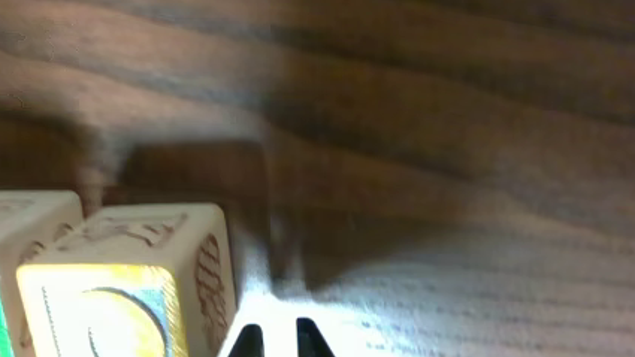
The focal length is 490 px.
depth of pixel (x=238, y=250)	106 millimeters
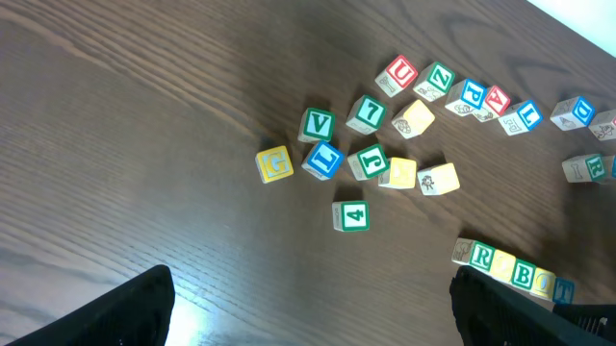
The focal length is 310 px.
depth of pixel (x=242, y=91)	340 millimeters
